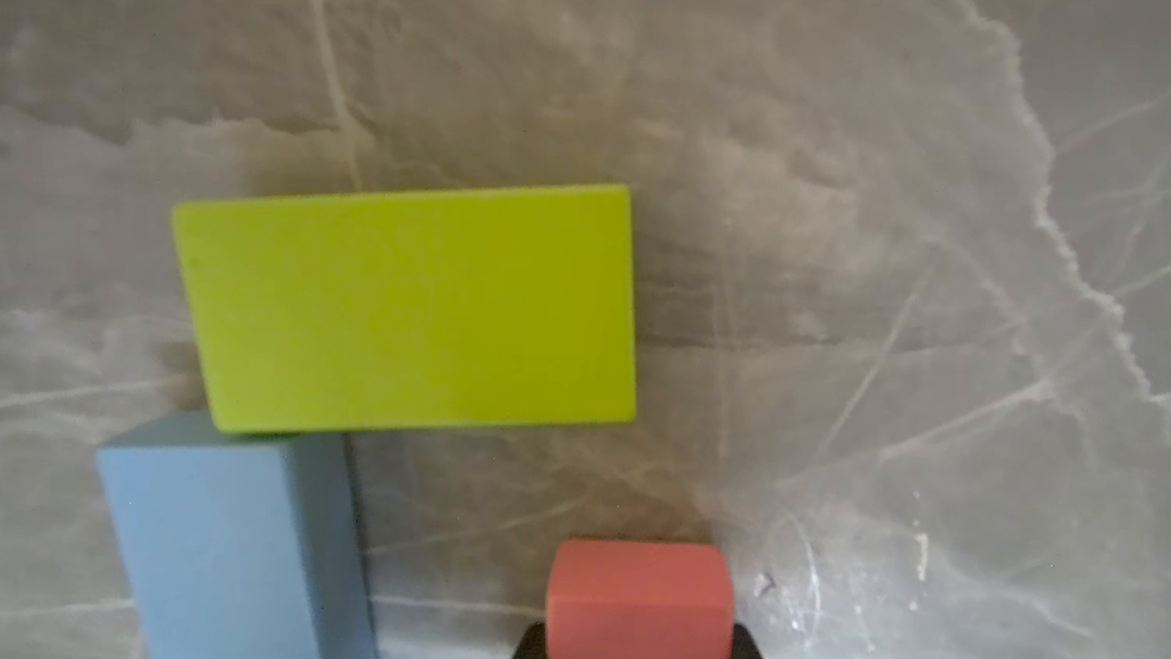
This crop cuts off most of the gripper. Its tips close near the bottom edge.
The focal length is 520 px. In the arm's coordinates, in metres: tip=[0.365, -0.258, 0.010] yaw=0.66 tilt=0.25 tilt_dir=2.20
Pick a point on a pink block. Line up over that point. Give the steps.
Pink block: at (639, 601)
Going straight down, the gripper lands at: (626, 654)
Offset right in the image ~ 0.002 m
Offset up in the image ~ 0.019 m
Image right, in the arm's axes = (cos(yaw), sin(yaw)) = (cos(0.66), sin(0.66)) = (0.790, 0.613)
Image up, in the arm's axes = (-sin(yaw), cos(yaw)) = (-0.613, 0.790)
Move = offset right * image right + offset up * image up = 0.002 * (0.790, 0.613) + 0.019 * (-0.613, 0.790) = (-0.010, 0.016) m
New position = tip + move = (0.365, -0.258) + (-0.010, 0.016) = (0.355, -0.242) m
Length of the move = sqrt((-0.010)**2 + 0.016**2) = 0.019 m
Already lined up (within 0.02 m)? 0.019 < 0.02, so yes
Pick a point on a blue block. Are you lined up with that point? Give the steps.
Blue block: at (239, 601)
Going straight down, the gripper lands at: (626, 654)
Offset right in the image ~ -0.061 m
Offset up in the image ~ 0.018 m
Image right, in the arm's axes = (cos(yaw), sin(yaw)) = (cos(0.66), sin(0.66)) = (0.790, 0.613)
Image up, in the arm's axes = (-sin(yaw), cos(yaw)) = (-0.613, 0.790)
Move = offset right * image right + offset up * image up = -0.061 * (0.790, 0.613) + 0.018 * (-0.613, 0.790) = (-0.059, -0.023) m
New position = tip + move = (0.365, -0.258) + (-0.059, -0.023) = (0.306, -0.281) m
Length of the move = sqrt((-0.059)**2 + (-0.023)**2) = 0.063 m
Lined up (within 0.02 m)? 0.063 >= 0.02, so no
